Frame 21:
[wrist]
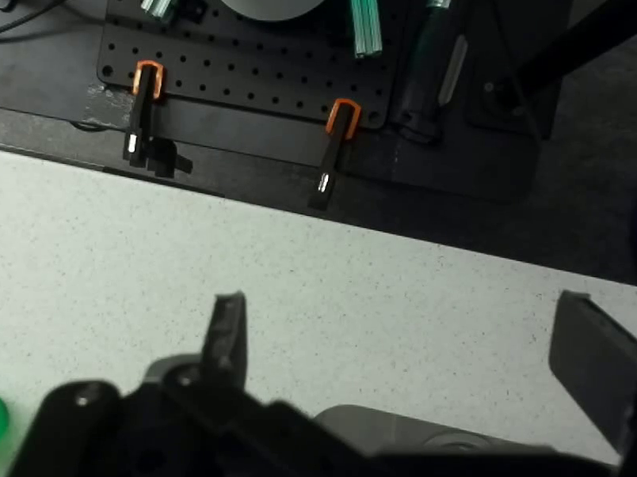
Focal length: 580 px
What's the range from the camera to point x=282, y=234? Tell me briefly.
About 50.6 centimetres.
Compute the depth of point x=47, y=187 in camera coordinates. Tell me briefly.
50.7 centimetres, roughly.
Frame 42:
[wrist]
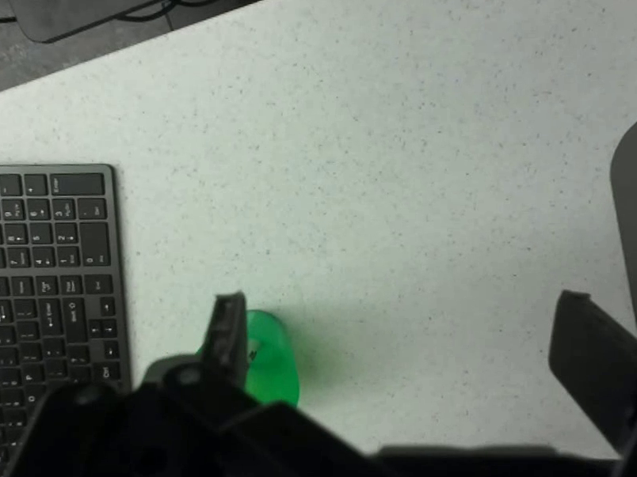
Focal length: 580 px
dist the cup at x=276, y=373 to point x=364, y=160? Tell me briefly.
Approximately 16.6 centimetres.
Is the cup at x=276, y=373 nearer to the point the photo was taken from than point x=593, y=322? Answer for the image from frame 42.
no
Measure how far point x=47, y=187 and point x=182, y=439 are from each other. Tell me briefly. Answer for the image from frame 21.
Just about 45.8 centimetres.
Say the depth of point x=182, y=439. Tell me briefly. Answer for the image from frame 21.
Roughly 11.2 centimetres.
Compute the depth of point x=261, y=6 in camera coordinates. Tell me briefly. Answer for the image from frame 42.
About 40.5 centimetres.
